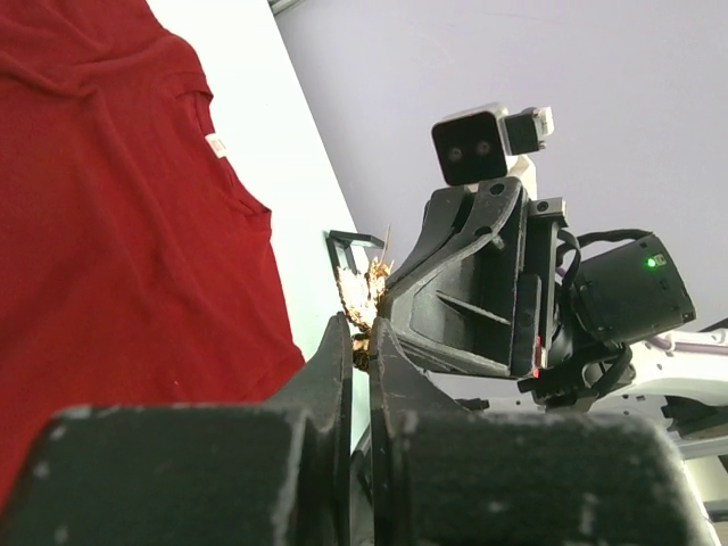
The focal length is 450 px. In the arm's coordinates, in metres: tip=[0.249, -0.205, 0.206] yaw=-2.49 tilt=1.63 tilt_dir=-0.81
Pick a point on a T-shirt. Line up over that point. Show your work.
T-shirt: at (142, 295)
Spot straight below the gripper: (11, 454)
Offset right in the picture: about 0.022 m
Offset up in the picture: about 0.126 m
Picture right, in the arm's axes = (cos(yaw), sin(yaw)) = (cos(-2.49), sin(-2.49)) = (-0.795, -0.606)
Picture up, in the arm's axes = (-sin(yaw), cos(yaw)) = (0.606, -0.795)
Move = offset right * picture right + offset up * picture up = 0.022 * (-0.795, -0.606) + 0.126 * (0.606, -0.795) = (0.059, -0.114) m
New position = tip + move = (0.249, -0.205) + (0.059, -0.114) = (0.308, -0.319) m
Length of the move = sqrt(0.059^2 + (-0.114)^2) = 0.128 m
Lined up before the move (within 0.02 m)? 0.128 >= 0.02, so no
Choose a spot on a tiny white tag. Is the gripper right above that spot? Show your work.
Tiny white tag: at (213, 139)
Spot straight below the gripper: (11, 454)
Offset right in the picture: about 0.011 m
Offset up in the picture: about 0.338 m
Picture right, in the arm's axes = (cos(yaw), sin(yaw)) = (cos(-2.49), sin(-2.49)) = (-0.795, -0.606)
Picture up, in the arm's axes = (-sin(yaw), cos(yaw)) = (0.606, -0.795)
Move = offset right * picture right + offset up * picture up = 0.011 * (-0.795, -0.606) + 0.338 * (0.606, -0.795) = (0.196, -0.275) m
New position = tip + move = (0.249, -0.205) + (0.196, -0.275) = (0.445, -0.480) m
Length of the move = sqrt(0.196^2 + (-0.275)^2) = 0.338 m
Lined up (within 0.02 m)? 0.338 >= 0.02, so no
